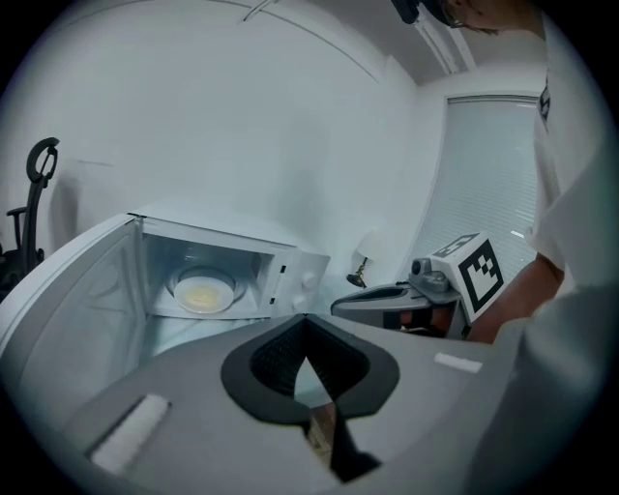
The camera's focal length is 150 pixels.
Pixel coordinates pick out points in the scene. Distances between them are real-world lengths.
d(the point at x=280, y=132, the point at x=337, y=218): 52.0 centimetres
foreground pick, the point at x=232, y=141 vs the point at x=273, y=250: The point at x=273, y=250
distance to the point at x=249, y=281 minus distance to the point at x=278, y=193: -16.3 centimetres
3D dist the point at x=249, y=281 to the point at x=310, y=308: 25.7 centimetres
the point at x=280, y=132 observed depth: 53.3 centimetres
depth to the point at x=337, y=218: 81.5 centimetres
